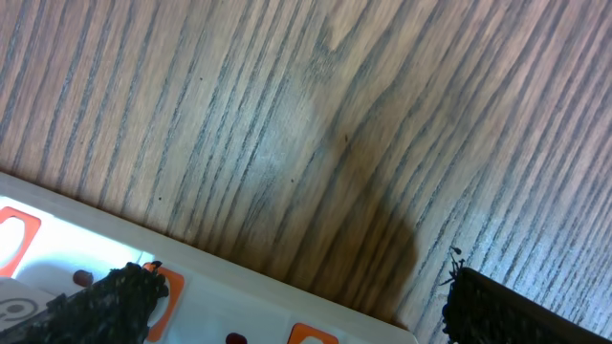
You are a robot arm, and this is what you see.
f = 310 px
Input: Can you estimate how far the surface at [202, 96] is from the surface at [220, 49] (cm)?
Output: 1.9 centimetres.
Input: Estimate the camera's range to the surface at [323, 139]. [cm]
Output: 11.4 centimetres.
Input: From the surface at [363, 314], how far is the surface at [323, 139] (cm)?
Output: 6.6 centimetres.
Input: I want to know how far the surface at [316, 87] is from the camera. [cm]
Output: 11.3 centimetres.
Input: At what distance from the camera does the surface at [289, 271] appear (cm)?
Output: 11.9 centimetres.
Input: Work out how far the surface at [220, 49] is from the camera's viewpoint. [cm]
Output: 11.5 centimetres.
